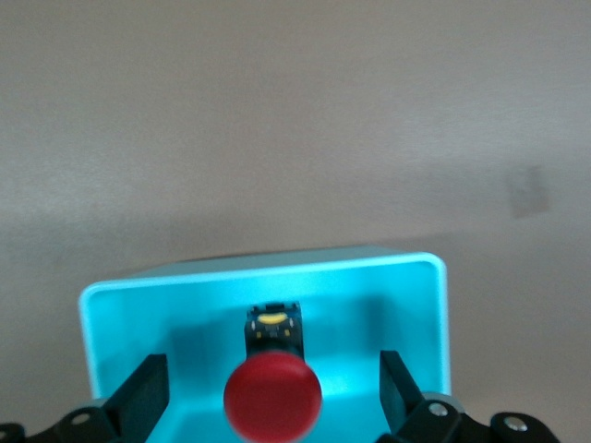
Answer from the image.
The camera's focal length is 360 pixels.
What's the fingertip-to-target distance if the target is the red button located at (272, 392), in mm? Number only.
33

